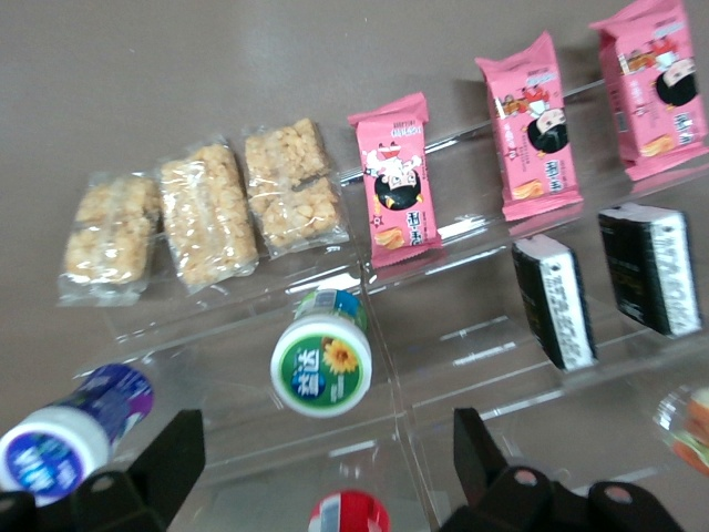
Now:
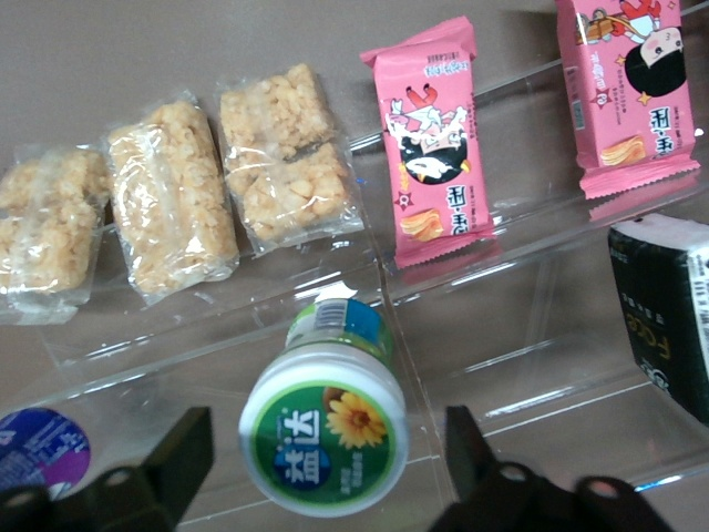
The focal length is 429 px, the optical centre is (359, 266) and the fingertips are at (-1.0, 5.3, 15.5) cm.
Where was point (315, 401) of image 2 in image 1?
[317, 344]
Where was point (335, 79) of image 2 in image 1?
[329, 126]
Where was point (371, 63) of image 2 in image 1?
[355, 126]
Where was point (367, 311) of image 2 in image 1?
[349, 297]
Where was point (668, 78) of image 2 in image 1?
[556, 141]
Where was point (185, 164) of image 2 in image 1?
[220, 191]
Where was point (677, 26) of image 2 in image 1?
[560, 107]
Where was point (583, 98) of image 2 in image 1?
[501, 152]
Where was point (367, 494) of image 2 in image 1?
[345, 401]
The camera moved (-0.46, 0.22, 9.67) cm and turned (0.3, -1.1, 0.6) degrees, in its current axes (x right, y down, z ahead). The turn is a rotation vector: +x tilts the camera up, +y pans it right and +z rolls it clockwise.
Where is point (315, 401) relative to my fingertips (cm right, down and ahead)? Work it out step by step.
Same point in image 1: (317, 344)
Lens distortion: small
Corrected for the turn = (317, 344) rotated by (-0.3, 1.1, -0.6) degrees = (326, 347)
Parallax in y = 347 − 401 = -54 px
Pixels from centre = 347 − 266 = 81 px
Depth = (focal length × move down − pixels from centre × move ahead) / parallax = (429 × 0.22 − 81 × 9.67) / (-54) = (94.38 − 783.27) / (-54) = -688.89 / (-54) = 12.8 cm
Right of the camera = (x − centre x) × depth / focal length = (315 − 359) × 12.8 / 429 = -1.3 cm
Down from the camera = (y − centre y) × depth / focal length = (401 − 266) × 12.8 / 429 = 4.0 cm
Offset = (right, down, depth) − fingertips = (-1.3, 4.0, 12.8) − (-1.0, 5.3, 15.5) = (-0.3, -1.3, -2.7) cm
Between the fingers? maybe
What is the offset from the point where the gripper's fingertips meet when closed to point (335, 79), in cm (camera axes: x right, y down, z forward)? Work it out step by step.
Same point in image 1: (329, 126)
Lens distortion: small
Corrected for the turn = (329, 126) rotated by (-0.3, 1.1, -0.6) degrees = (336, 129)
Parallax in y = 129 − 79 = 50 px
Pixels from centre = 129 − 266 = -137 px
Depth = (focal length × move down − pixels from centre × move ahead) / parallax = (429 × 0.22 − (-137) × 9.67) / 50 = (94.38 − (-1324.79)) / 50 = 1419.17 / 50 = 28.4 cm
Right of the camera = (x − centre x) × depth / focal length = (335 − 359) × 28.4 / 429 = -1.6 cm
Down from the camera = (y − centre y) × depth / focal length = (79 − 266) × 28.4 / 429 = -12.4 cm
Offset = (right, down, depth) − fingertips = (-1.6, -12.4, 28.4) − (-1.0, 5.3, 15.5) = (-0.6, -17.7, 12.9) cm
Between the fingers? no
